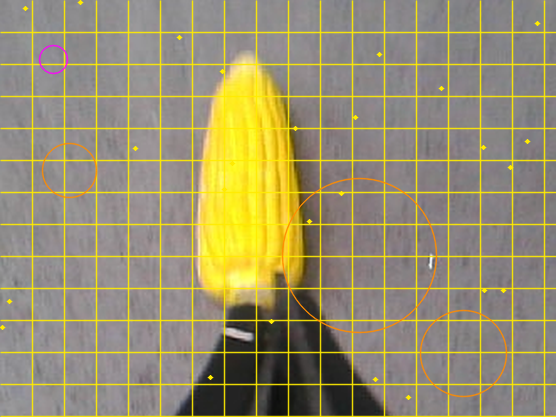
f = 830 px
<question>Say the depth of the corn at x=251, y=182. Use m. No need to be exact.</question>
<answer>0.40 metres.</answer>
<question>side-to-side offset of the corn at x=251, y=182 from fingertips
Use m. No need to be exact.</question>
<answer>0.01 metres to the left.</answer>
